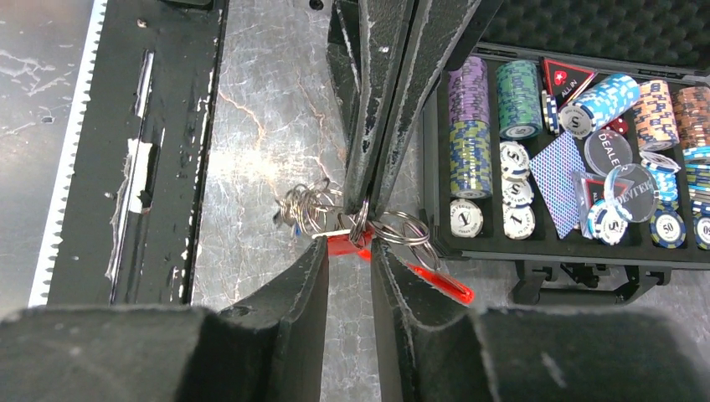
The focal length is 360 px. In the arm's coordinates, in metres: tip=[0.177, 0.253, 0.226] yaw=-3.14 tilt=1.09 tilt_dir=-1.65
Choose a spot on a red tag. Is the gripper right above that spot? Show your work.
Red tag: at (617, 126)
Spot straight below the gripper: (318, 262)
Offset right in the image ≈ 0.299 m
Offset up in the image ≈ 0.137 m
Image right, in the arm's axes = (cos(yaw), sin(yaw)) = (cos(-3.14), sin(-3.14)) = (-1.000, -0.002)
Image up, in the arm's axes = (-sin(yaw), cos(yaw)) = (0.002, -1.000)
Move = offset right · image right + offset up · image up = 0.299 · (-1.000, -0.002) + 0.137 · (0.002, -1.000) = (-0.299, -0.138) m
Goal = tip + move = (0.177, 0.253) + (-0.299, -0.138) = (-0.122, 0.115) m
Length of the move = √((-0.299)² + (-0.138)²) = 0.329 m
Lined up (within 0.02 m)? 0.329 ≥ 0.02, so no
